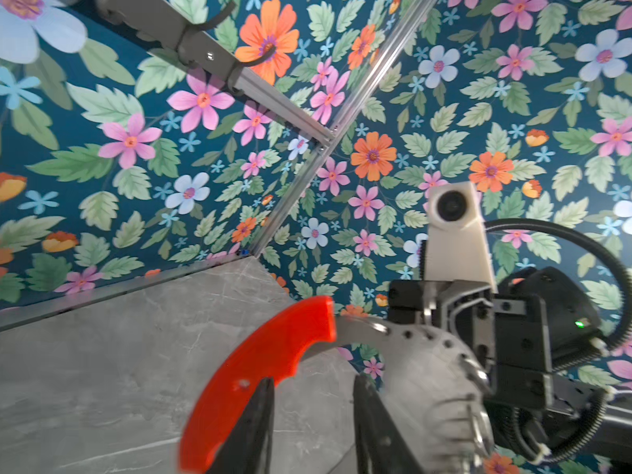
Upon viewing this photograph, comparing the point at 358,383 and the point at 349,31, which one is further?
the point at 349,31

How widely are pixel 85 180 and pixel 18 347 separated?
0.213 meters

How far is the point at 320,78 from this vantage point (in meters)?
0.538

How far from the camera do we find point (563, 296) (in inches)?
8.12

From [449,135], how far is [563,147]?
0.225 metres

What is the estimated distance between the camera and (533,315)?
17.0cm

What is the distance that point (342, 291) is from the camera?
79.2cm

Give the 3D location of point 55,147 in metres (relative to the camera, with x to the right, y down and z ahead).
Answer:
(-0.283, -0.091, 0.292)

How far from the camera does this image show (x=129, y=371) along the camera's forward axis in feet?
1.282

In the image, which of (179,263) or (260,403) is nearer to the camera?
(260,403)

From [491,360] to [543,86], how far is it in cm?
65.8

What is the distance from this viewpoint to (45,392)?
31.9 centimetres

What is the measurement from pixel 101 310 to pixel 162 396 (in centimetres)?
16.5

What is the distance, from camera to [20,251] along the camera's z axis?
33.3 centimetres

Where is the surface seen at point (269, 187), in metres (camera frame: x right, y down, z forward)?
(-0.121, -0.121, 0.691)

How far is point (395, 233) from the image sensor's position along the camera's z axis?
71.3cm

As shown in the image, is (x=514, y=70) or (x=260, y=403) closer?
(x=260, y=403)
